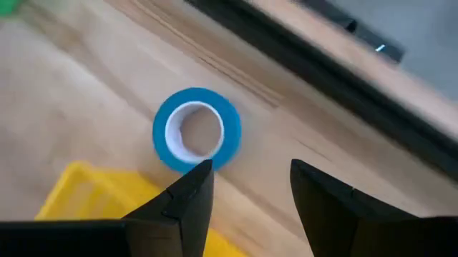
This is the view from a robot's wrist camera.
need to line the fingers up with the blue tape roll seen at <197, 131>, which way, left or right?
left
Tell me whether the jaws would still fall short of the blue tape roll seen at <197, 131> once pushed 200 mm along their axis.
no
